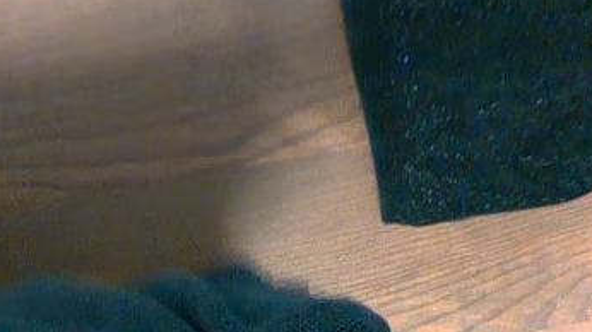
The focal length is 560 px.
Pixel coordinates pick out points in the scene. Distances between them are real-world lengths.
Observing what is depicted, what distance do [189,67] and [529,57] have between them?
27.9 centimetres

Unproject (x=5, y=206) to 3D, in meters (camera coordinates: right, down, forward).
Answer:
(-0.249, 0.035, 0.466)

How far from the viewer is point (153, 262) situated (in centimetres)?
46.3

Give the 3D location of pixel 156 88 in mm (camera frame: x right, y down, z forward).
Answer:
(-122, -67, 490)

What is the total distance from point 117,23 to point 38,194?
16.6 centimetres

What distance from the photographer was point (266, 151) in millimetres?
484

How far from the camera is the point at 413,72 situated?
436mm

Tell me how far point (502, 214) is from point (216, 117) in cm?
26.1

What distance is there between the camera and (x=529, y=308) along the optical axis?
1.540 feet

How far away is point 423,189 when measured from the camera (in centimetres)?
43.3

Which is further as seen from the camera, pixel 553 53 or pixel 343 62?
pixel 343 62

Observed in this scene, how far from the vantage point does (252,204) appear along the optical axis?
0.475 metres

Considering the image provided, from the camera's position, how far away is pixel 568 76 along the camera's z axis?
44.0 cm

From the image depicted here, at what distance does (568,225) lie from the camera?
0.483 m

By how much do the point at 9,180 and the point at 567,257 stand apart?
485mm

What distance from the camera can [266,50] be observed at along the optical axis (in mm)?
500

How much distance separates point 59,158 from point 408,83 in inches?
11.76

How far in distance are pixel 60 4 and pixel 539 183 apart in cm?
43.4

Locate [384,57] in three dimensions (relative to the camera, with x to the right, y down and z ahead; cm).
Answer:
(6.9, -8.5, 44.9)

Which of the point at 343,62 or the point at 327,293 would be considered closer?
the point at 327,293
